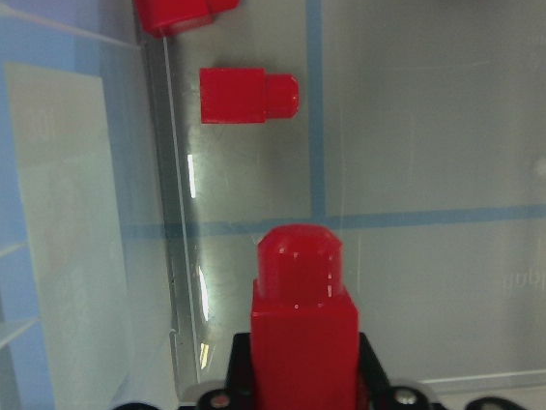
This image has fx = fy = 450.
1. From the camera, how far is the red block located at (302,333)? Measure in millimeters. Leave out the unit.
128
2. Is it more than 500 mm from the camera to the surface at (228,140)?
No.
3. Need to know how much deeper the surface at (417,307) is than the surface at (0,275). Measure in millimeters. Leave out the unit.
184
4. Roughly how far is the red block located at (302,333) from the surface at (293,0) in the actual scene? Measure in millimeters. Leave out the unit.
222
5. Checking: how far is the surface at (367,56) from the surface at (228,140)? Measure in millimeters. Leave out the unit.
104
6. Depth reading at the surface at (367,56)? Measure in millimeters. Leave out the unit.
287
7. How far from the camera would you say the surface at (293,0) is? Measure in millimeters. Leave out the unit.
278
